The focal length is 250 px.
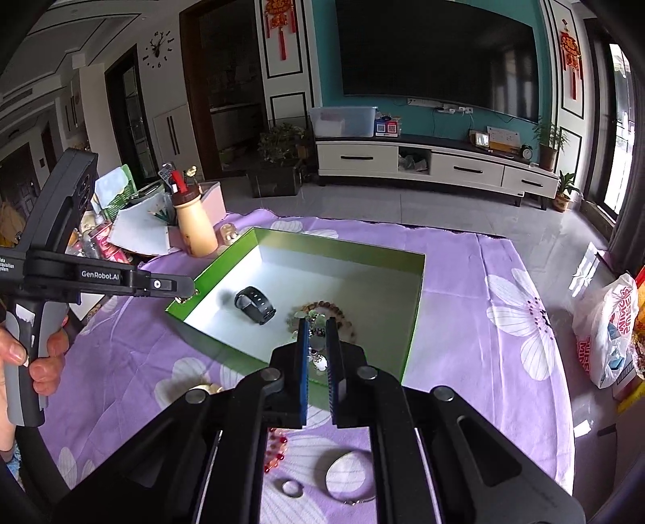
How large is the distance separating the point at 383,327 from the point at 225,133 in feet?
10.90

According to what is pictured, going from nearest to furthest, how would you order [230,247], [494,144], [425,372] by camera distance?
[425,372] < [230,247] < [494,144]

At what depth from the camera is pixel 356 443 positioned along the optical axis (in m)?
0.20

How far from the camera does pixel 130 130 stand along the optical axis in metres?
2.59

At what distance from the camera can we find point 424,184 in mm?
1710

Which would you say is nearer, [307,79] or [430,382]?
[430,382]

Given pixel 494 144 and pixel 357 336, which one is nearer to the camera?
pixel 357 336

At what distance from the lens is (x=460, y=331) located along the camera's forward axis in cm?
28.5

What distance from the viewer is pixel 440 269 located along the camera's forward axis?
0.39m

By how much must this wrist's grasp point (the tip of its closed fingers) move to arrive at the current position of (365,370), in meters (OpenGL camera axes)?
(0.015, -0.001, 0.049)

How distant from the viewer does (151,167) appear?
2910 millimetres

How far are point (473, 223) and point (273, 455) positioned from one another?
1.61 m

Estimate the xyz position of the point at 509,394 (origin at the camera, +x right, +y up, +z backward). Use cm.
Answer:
(22.6, -15.6, -19.7)

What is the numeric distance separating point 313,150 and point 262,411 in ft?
6.66

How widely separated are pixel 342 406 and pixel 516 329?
342 millimetres

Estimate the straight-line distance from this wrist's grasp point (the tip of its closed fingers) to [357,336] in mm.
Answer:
185

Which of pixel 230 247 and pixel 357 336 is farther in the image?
pixel 230 247

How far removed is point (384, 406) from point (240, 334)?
0.956ft

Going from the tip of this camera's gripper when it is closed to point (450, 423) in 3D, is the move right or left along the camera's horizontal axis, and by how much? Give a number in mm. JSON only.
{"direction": "right", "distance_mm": 36}

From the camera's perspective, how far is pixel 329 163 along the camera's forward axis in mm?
1761

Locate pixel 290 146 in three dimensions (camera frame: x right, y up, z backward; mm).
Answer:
(-224, 940, -1844)

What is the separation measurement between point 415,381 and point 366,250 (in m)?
0.18

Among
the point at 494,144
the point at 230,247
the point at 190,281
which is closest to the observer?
the point at 190,281

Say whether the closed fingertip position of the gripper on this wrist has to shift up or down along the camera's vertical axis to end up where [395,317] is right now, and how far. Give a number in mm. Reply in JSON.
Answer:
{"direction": "down", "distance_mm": 37}

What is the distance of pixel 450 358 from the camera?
0.840 ft

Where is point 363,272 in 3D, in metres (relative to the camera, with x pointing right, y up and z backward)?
(0.066, -0.014, -0.361)

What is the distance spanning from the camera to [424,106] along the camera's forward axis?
5.060 ft
